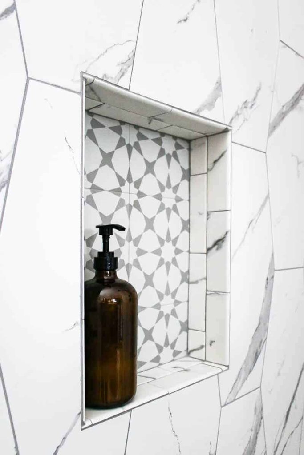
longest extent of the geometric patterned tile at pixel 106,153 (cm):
9.3
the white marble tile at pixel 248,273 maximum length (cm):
34.9
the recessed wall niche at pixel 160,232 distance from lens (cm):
87.7
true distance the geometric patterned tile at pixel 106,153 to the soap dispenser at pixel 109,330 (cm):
23.0
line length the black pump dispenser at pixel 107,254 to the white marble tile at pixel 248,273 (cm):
26.4
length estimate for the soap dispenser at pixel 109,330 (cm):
20.9
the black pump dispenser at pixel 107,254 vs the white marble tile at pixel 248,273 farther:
white marble tile
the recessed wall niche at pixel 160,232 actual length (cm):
40.3
